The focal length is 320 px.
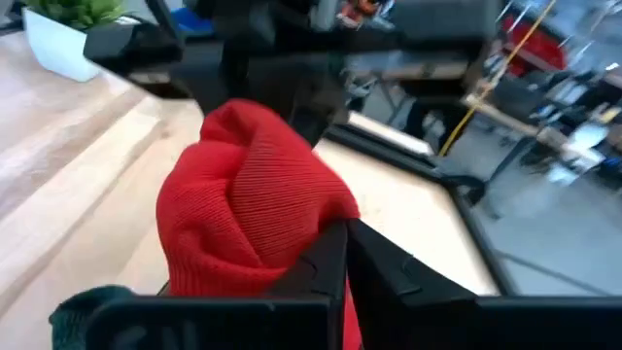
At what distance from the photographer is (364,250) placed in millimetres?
80

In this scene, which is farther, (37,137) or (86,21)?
(86,21)

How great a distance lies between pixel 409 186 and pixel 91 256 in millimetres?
473

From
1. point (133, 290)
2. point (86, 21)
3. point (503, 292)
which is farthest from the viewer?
point (503, 292)

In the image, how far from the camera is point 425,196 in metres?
0.56

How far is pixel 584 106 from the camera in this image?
12.596 feet

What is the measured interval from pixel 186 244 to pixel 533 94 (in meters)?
2.61

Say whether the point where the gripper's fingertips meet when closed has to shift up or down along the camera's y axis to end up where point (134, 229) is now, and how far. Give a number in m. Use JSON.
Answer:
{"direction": "down", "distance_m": 0.027}

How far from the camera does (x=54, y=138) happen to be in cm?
31.4

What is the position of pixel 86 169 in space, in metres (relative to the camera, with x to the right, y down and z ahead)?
(-0.217, -0.008, 0.302)

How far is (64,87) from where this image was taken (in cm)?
37.8

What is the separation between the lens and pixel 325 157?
20.26 inches

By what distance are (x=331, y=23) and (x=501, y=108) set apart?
7.970 ft

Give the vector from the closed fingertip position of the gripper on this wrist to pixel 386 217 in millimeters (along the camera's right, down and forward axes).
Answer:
(97, 38, 347)

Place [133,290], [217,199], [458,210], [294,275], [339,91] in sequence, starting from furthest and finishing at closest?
1. [458,210]
2. [133,290]
3. [339,91]
4. [217,199]
5. [294,275]

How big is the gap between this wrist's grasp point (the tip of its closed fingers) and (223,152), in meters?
0.05

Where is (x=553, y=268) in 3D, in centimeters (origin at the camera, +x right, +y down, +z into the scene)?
(181.9, 68.5, 235.6)

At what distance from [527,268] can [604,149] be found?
3.83 meters

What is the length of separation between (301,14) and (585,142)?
5.01m

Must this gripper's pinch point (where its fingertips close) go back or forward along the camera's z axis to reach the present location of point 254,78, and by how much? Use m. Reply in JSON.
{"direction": "forward", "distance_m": 0.031}

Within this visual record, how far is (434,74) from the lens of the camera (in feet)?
0.43

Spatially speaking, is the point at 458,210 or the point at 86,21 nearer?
the point at 86,21

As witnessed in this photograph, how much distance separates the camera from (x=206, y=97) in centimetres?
14.6

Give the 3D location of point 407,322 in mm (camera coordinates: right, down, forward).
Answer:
(16, 25, 53)

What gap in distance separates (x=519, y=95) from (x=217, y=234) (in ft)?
8.34

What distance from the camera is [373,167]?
558 millimetres

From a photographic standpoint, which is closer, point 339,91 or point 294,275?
point 294,275
